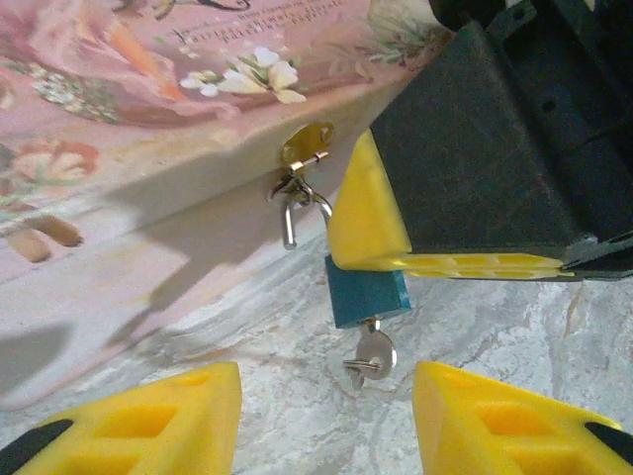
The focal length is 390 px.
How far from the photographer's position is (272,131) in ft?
0.368

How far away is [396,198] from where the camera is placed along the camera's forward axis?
9.4 cm

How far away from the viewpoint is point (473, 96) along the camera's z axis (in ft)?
0.283

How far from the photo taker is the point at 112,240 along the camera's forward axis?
10.2cm

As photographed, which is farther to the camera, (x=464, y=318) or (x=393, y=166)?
(x=464, y=318)

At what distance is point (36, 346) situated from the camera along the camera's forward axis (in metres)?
0.112

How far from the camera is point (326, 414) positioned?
5.85 inches

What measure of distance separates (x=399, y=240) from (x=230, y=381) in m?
0.049

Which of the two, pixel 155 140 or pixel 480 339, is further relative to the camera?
pixel 480 339

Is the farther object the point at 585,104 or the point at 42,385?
the point at 42,385

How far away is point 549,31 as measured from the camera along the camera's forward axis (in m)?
0.086

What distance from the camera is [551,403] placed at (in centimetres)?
6.9

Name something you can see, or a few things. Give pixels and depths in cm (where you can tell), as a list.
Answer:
- key (370,356)
- pink flowered box (149,90): 11.1 cm
- shackle (289,222): 14.7 cm
- blue padlock (365,292): 11.8 cm
- brass hasp (307,143): 12.5 cm
- marble table (514,328): 18.2 cm

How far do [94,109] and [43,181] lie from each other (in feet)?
0.089

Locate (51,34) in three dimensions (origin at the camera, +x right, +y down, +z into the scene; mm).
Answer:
(-84, -63, 119)

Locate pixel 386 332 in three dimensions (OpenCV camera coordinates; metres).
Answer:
(0.029, 0.041, 0.172)

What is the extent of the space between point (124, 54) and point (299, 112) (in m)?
0.058
